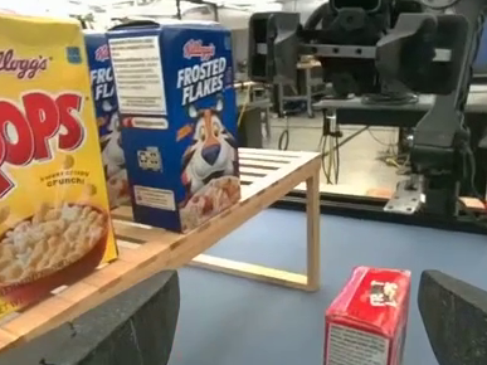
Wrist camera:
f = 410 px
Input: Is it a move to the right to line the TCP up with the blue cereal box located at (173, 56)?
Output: No
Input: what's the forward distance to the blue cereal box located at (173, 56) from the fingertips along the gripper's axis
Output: About 14.1cm
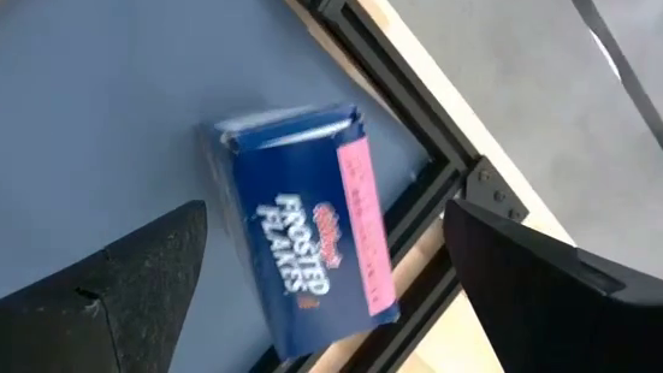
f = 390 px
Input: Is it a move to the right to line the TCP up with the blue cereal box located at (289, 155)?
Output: No
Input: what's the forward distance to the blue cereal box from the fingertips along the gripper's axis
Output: About 0.6cm
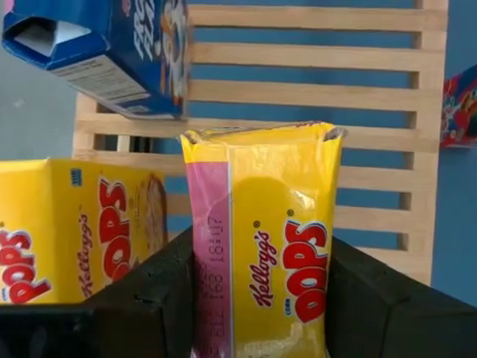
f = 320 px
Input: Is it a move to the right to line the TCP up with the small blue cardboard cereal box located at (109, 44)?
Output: No
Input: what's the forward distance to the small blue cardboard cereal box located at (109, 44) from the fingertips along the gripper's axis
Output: About 2.2cm
